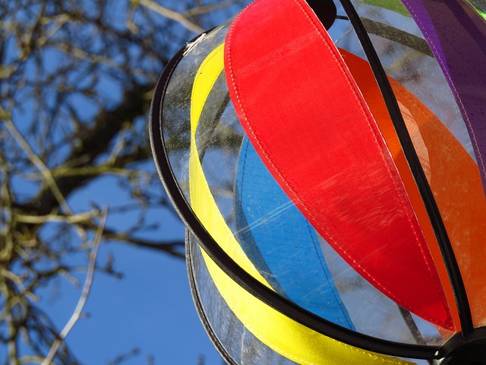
The distance separating the blue fabric at (x=283, y=241) and the orange fabric at (x=399, y=157) is roughly 104 millimeters.
The distance separating the curved black wire at (x=236, y=268) and the clear plastic panel at (x=269, y=209) is roughly 52 millimeters.
The distance separating point (x=338, y=280) and point (x=345, y=235) is roughly 29 millimeters.
The distance separating point (x=429, y=293) and point (x=419, y=296) is roughly 7 millimeters.
The curved black wire at (x=236, y=268) sits 686 millimeters from the camera.
The estimated depth of the clear plastic panel at (x=269, y=209) from the camera is 714 millimeters.
The camera sees the orange fabric at (x=399, y=157) at a depth of 737 millimeters.
